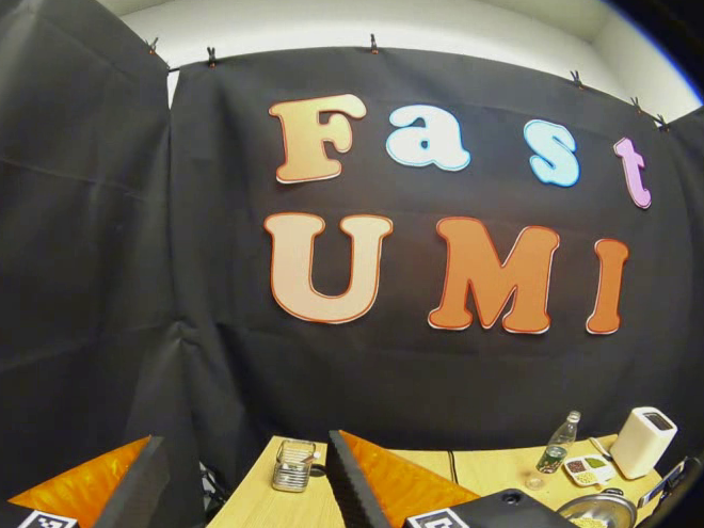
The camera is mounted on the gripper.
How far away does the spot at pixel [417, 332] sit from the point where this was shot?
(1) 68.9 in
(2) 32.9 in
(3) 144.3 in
(2)
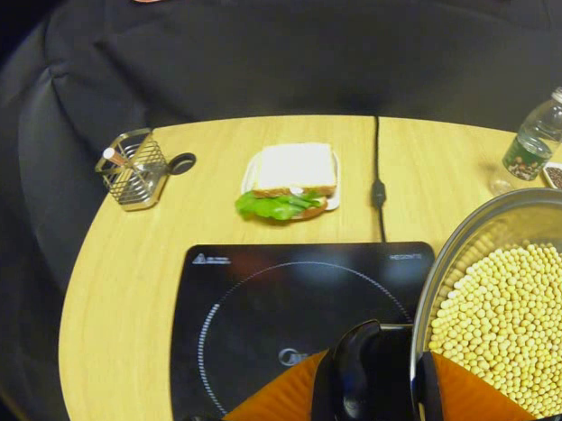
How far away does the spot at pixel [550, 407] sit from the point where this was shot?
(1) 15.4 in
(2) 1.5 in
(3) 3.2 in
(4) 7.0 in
(3)
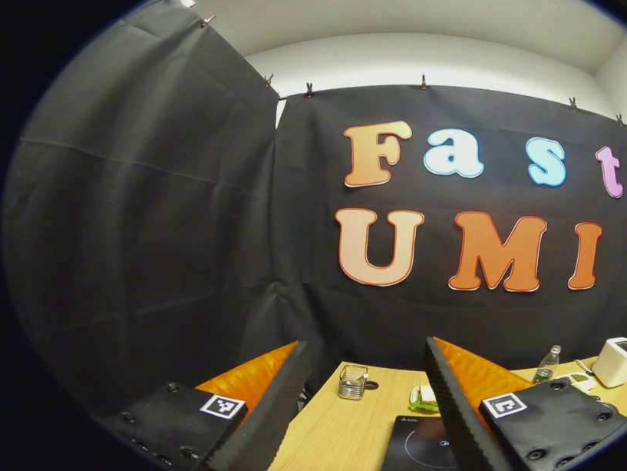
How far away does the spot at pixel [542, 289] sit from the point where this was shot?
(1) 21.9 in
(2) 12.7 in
(1)
